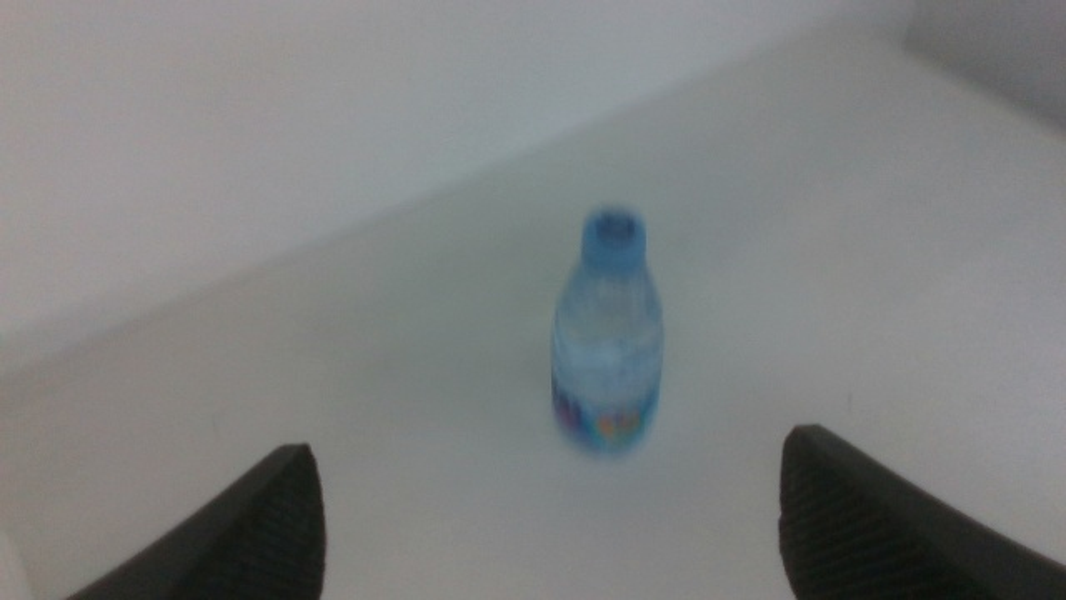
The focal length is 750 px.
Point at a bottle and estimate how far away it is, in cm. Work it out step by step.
Pixel: (608, 310)
Edges: (553, 330), (662, 330)
Size in pixels = 662 - 553 = 109 px
Physical size ≈ 5.9 cm
Depth = focal length * physical size / size in pixels = 750 * 5.9 / 109 = 40.6 cm
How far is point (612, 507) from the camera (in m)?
0.444
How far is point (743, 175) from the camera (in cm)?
65.3
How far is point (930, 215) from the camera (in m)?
0.602
